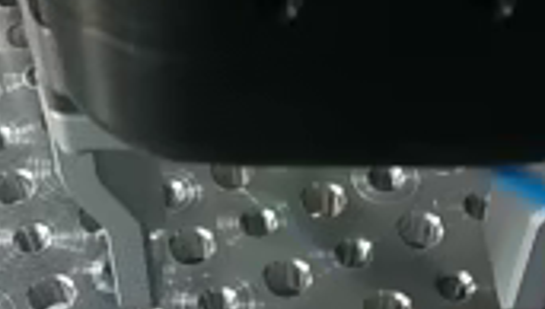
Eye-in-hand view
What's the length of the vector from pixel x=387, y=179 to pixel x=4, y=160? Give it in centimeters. 8.0
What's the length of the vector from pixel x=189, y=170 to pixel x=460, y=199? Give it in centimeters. 5.6
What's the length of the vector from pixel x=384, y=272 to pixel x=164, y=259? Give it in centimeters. 4.3
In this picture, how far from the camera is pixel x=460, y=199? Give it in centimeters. 19.6
